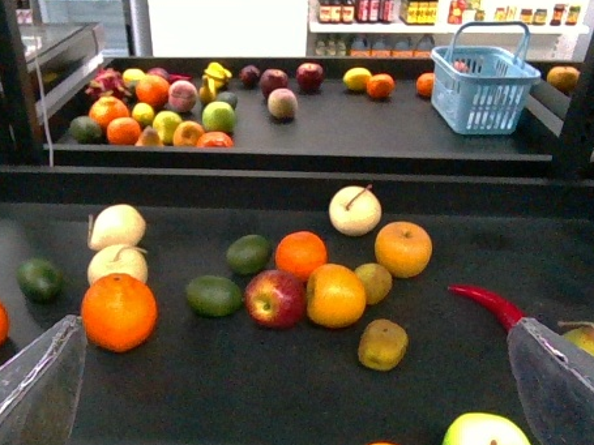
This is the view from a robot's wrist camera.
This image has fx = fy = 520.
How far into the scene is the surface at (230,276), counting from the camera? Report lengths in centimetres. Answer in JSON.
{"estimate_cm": 81.4}
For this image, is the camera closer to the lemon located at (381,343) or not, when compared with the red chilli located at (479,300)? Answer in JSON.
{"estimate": true}
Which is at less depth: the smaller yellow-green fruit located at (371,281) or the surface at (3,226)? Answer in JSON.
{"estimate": "smaller yellow-green fruit located at (371,281)"}
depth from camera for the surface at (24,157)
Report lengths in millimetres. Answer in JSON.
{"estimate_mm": 975}
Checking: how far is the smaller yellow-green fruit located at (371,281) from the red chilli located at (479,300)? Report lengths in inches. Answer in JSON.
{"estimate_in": 6.4}
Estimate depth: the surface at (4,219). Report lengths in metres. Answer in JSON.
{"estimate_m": 0.923}
